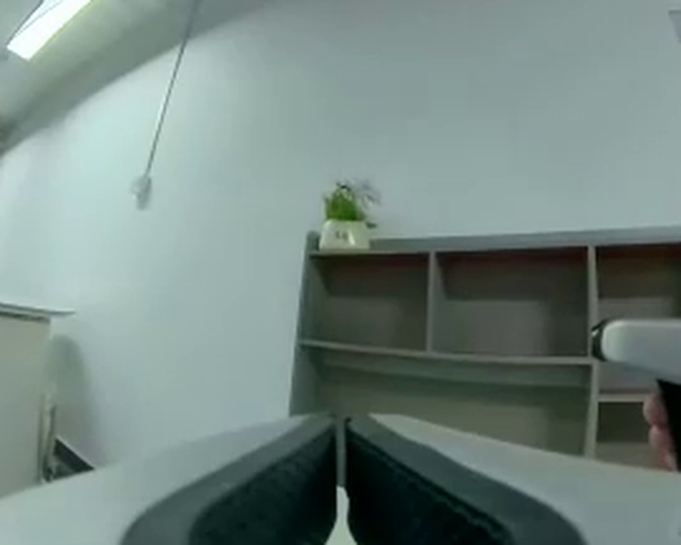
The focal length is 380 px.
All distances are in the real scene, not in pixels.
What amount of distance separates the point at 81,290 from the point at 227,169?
104.9 cm

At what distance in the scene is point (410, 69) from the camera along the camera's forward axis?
3.478 feet

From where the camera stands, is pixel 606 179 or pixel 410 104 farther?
pixel 410 104

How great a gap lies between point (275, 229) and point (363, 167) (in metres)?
0.34

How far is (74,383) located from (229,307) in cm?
106.0

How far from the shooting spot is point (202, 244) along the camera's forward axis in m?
1.32

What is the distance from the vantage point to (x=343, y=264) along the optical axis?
98.9 cm

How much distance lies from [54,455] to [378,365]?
1.64 meters

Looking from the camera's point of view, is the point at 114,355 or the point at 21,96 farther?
the point at 21,96

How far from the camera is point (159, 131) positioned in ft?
5.40

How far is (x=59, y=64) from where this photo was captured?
8.023 feet

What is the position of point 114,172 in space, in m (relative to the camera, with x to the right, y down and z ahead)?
(-1.186, -0.508, 1.770)

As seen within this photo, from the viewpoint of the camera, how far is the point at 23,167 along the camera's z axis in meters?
2.66

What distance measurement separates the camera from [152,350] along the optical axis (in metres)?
1.34

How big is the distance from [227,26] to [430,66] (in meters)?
1.19

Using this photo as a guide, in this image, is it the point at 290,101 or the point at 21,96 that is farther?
the point at 21,96

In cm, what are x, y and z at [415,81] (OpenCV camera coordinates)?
(22.8, -57.4, 104.2)

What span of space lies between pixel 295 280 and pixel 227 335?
30.1 cm

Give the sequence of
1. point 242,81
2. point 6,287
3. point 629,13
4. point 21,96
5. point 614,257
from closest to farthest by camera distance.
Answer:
point 614,257
point 629,13
point 242,81
point 6,287
point 21,96

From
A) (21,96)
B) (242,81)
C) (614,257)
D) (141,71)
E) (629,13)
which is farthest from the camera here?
(21,96)

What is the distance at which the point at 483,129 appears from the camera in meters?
0.91

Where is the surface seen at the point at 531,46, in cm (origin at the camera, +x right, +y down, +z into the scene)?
(54.0, -63.0, 88.7)

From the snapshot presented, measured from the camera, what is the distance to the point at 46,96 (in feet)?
9.27
